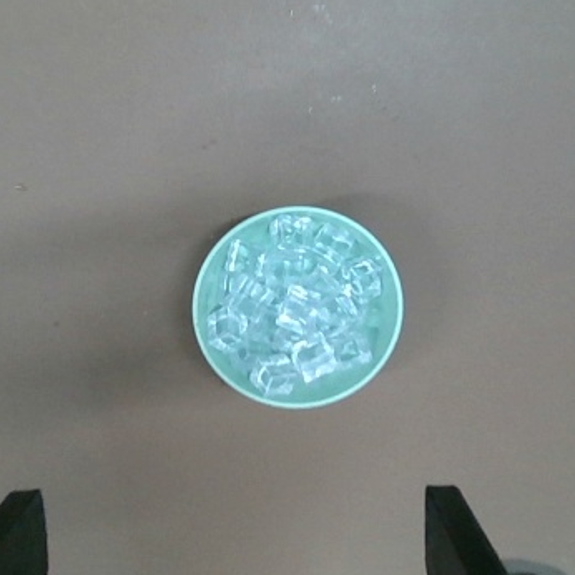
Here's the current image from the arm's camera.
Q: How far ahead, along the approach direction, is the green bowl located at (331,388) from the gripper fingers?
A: Roughly 0.258 metres.
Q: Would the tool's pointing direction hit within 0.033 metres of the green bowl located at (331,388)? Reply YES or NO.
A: NO.
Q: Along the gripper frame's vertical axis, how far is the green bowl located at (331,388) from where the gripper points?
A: 0.052 metres down.
